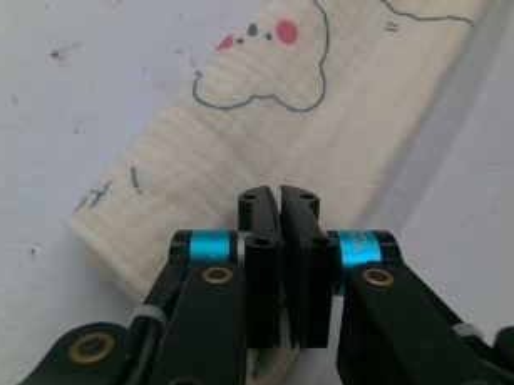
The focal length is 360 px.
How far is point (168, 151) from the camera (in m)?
0.11
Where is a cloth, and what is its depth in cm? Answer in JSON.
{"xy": [297, 112], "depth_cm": 12.8}
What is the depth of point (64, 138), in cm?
13.4
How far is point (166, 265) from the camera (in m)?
0.08
